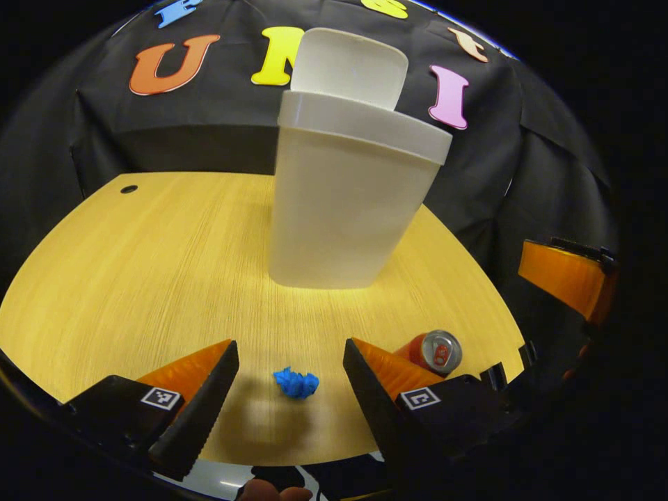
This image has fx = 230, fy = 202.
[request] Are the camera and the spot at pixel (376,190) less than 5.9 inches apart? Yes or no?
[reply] no
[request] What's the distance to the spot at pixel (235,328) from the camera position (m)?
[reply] Along the camera's viewing axis, the spot at pixel (235,328) is 0.230 metres out.
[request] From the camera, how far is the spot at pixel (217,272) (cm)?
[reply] Measured from the camera, the spot at pixel (217,272) is 28.6 centimetres away.
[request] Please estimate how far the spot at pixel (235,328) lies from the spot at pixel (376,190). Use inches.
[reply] The real-world distance between the spot at pixel (235,328) and the spot at pixel (376,190) is approximately 9.4 inches.
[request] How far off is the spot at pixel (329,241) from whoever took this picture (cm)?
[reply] The distance between the lens and the spot at pixel (329,241) is 26.0 centimetres.
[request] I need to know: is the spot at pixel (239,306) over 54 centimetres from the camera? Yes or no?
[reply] no
